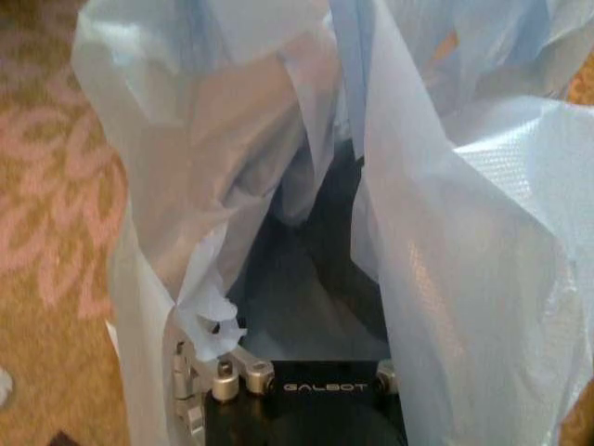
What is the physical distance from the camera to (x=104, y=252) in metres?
0.39
